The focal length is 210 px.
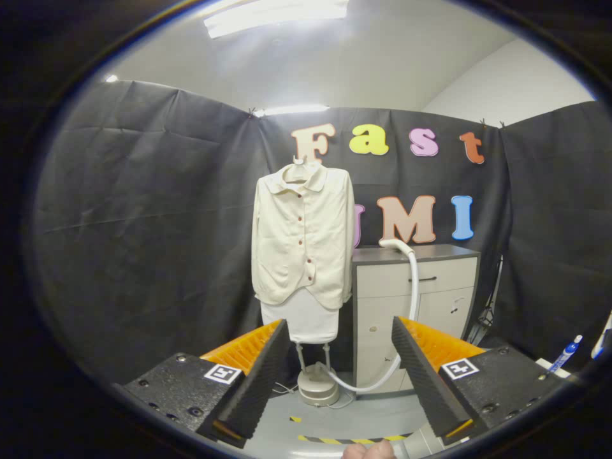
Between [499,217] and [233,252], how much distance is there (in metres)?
1.626

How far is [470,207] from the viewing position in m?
0.992

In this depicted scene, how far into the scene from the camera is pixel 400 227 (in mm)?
1103

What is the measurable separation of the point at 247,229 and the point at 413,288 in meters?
0.844

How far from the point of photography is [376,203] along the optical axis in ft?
3.689

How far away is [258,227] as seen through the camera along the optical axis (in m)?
0.890

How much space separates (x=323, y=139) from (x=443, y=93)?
5.824 feet

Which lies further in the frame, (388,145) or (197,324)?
(388,145)

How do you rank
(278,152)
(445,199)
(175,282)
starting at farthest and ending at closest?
(278,152)
(445,199)
(175,282)

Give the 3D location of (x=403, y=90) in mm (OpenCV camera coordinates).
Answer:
(1001, -1893, 1700)

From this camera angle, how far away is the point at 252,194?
3.727 ft

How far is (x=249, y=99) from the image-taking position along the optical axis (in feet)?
6.156

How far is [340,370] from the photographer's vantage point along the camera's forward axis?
1.029 metres

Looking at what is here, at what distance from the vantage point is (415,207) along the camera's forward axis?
107.8cm

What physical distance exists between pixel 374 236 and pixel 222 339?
1.035m

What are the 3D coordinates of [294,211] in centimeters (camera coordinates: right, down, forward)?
(-5.0, -8.5, 85.2)

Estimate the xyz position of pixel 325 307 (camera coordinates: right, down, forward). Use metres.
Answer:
(0.067, 0.349, 0.761)

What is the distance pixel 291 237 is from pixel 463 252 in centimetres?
73.7

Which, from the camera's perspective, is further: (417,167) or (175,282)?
(417,167)

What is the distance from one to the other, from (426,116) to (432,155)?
1.166 feet

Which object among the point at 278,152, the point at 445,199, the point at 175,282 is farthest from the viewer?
the point at 278,152

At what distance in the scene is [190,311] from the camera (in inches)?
29.78

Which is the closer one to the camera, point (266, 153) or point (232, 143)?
point (232, 143)
